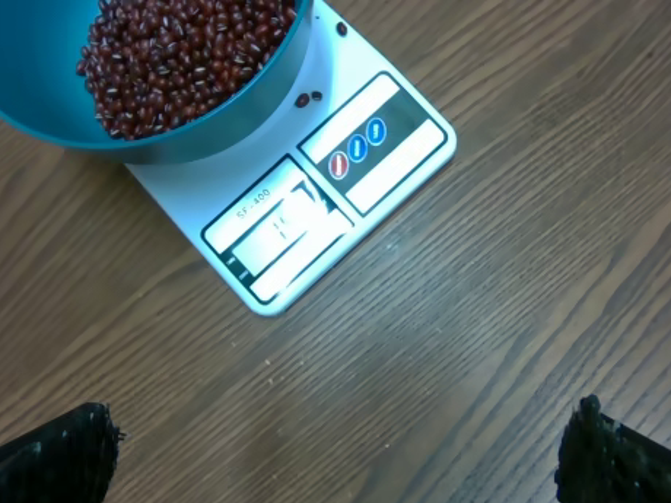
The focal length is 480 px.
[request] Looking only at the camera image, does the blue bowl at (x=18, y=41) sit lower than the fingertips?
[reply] no
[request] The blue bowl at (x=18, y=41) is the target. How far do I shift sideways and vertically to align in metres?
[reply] left by 0.163, up by 0.069
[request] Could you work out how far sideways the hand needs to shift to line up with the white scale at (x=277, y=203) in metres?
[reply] left by 0.038
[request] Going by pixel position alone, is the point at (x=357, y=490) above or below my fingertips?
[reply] below
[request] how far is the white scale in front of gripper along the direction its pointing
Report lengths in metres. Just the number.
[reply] 0.182
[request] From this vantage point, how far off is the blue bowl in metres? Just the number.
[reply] 0.233
